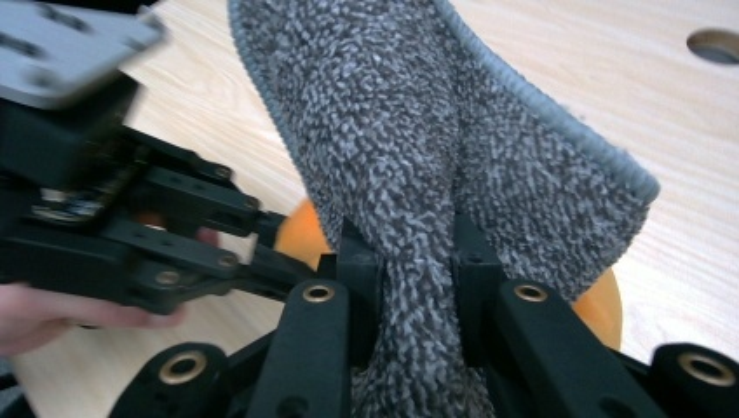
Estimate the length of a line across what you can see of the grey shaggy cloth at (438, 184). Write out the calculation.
Real size ~ 7.9 cm
Endpoints: (321, 221), (597, 134)
Size in pixels = sqrt((597 - 321)**2 + (221 - 134)**2) = 289 px
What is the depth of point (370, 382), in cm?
7.6
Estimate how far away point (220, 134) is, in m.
0.325
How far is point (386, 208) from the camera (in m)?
0.081
